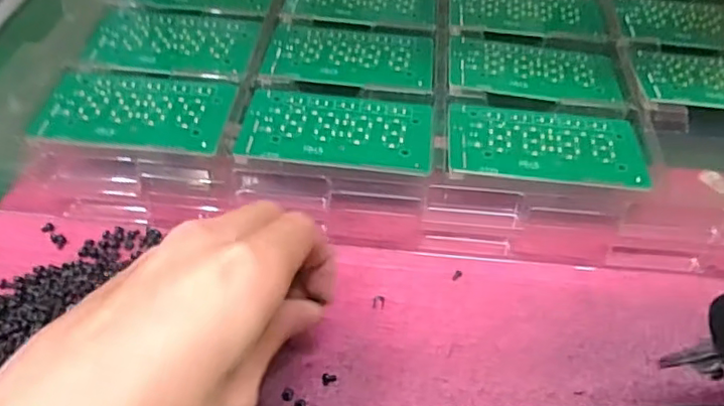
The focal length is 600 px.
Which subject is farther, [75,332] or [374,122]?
[374,122]

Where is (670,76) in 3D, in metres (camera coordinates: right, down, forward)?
(0.193, -0.079, 0.372)

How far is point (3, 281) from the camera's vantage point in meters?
0.307

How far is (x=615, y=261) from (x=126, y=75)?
1.002 ft

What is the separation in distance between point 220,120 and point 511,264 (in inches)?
7.13

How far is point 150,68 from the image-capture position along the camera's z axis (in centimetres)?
37.2

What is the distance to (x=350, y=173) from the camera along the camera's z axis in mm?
319

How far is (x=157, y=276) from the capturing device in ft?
0.614

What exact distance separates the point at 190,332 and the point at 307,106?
20.0 centimetres

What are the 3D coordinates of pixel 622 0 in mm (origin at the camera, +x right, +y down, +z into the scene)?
(190, -147, 432)

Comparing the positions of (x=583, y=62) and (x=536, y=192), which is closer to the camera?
(x=536, y=192)

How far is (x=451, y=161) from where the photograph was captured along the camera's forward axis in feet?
1.053

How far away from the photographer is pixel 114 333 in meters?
0.173

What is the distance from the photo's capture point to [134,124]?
0.337 metres

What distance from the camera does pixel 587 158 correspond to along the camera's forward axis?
0.326m

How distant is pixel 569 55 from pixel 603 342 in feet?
0.637

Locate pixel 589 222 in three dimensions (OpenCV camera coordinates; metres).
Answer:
(0.123, 0.010, 0.321)

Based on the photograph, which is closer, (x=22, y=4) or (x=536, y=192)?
(x=536, y=192)

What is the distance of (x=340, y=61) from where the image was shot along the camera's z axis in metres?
0.379

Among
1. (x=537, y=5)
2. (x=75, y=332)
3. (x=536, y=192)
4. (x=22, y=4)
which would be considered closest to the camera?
(x=75, y=332)

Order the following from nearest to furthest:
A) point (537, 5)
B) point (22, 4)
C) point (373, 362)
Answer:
1. point (373, 362)
2. point (537, 5)
3. point (22, 4)

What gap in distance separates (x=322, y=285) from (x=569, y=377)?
0.127 meters

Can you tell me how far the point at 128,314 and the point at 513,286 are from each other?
0.200 metres
